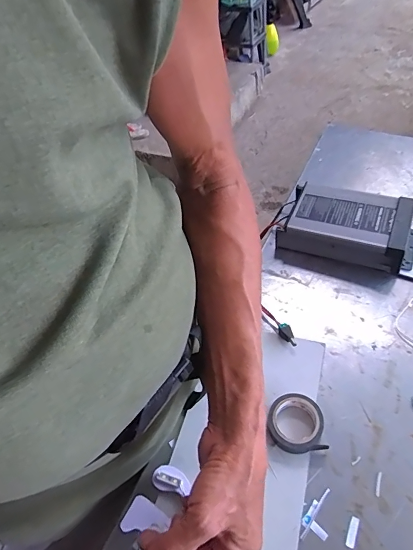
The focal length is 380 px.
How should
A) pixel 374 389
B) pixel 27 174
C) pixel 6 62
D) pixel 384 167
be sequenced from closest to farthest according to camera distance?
1. pixel 6 62
2. pixel 27 174
3. pixel 374 389
4. pixel 384 167

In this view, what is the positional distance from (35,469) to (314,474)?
272 mm

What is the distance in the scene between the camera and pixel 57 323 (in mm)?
227

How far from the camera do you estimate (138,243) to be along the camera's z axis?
0.909 feet

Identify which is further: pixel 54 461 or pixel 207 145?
pixel 207 145

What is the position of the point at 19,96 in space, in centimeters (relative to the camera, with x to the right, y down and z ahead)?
(-7.6, -7.4, 16.1)

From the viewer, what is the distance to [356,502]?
0.366 m

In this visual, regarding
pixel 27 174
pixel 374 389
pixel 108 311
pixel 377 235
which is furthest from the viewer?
pixel 377 235

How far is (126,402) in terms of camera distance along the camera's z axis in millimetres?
264

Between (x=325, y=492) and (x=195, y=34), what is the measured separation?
41.0 centimetres

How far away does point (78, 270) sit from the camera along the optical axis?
0.798 feet

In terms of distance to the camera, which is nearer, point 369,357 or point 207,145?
point 207,145

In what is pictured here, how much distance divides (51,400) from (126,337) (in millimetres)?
56

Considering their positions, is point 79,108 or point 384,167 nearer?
point 79,108

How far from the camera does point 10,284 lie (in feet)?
0.731

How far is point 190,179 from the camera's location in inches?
14.04

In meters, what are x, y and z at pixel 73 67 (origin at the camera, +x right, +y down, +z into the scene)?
(-0.059, -0.094, 0.174)

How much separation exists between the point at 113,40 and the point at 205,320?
0.734 feet

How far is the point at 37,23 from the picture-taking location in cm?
15.6

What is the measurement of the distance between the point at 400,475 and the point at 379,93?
2.557 meters

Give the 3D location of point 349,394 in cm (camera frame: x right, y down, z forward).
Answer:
(16.4, 13.7, 43.1)

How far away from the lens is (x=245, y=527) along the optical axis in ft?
0.930

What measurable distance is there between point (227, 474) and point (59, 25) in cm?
28.9
